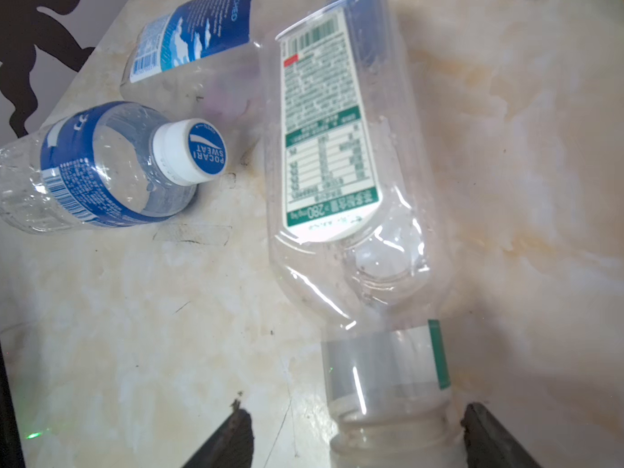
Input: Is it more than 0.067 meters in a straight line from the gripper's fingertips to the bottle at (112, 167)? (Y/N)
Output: Y
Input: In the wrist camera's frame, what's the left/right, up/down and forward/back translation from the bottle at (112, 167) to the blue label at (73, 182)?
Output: 0.02 meters left, 0.01 meters down, 0.00 meters forward
